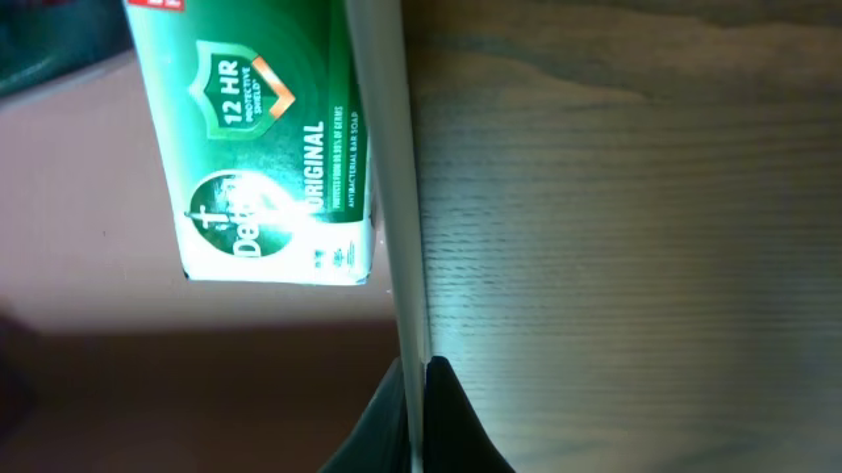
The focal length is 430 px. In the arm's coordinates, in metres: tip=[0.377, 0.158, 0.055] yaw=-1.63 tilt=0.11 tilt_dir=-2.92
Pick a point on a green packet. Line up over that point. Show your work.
Green packet: at (250, 78)
Spot straight below the gripper: (412, 241)
Offset right in the picture ~ -0.041 m
Offset up in the picture ~ 0.058 m
Picture right, in the arm's axes = (cos(yaw), sin(yaw)) = (cos(-1.63), sin(-1.63)) = (-0.059, -0.998)
Picture up, in the arm's axes = (-sin(yaw), cos(yaw)) = (0.998, -0.059)
Move = offset right * picture right + offset up * picture up = -0.041 * (-0.059, -0.998) + 0.058 * (0.998, -0.059) = (0.060, 0.037) m
Goal = tip + move = (0.377, 0.158) + (0.060, 0.037) = (0.437, 0.195) m
Length of the move = sqrt(0.060**2 + 0.037**2) = 0.070 m
Lined up to begin with (within 0.02 m)? 0.070 >= 0.02, so no
